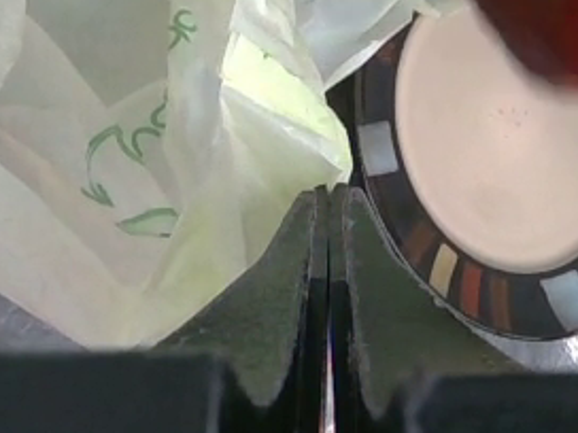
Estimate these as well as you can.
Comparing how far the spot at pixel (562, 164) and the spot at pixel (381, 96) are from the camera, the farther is the spot at pixel (562, 164).
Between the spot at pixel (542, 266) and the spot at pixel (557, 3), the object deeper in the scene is the spot at pixel (542, 266).
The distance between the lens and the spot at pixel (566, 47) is 168 mm.
